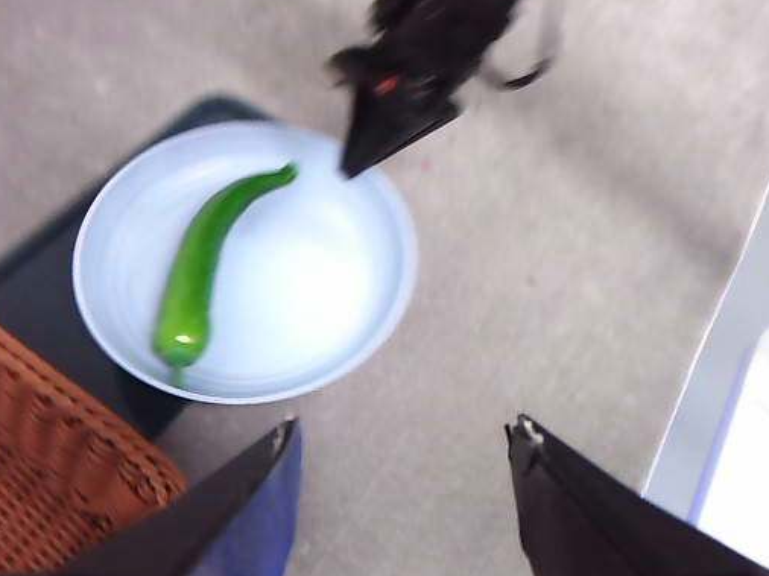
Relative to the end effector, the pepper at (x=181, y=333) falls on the left.
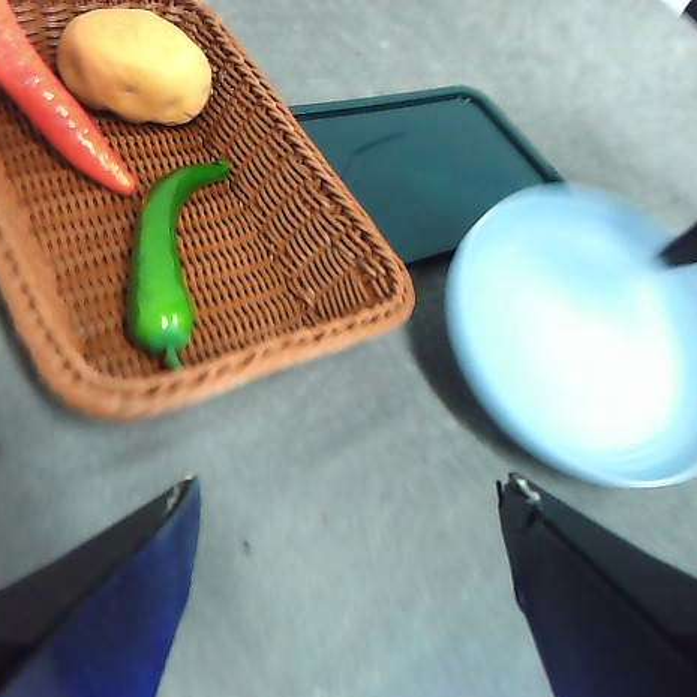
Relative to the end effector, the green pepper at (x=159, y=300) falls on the left.
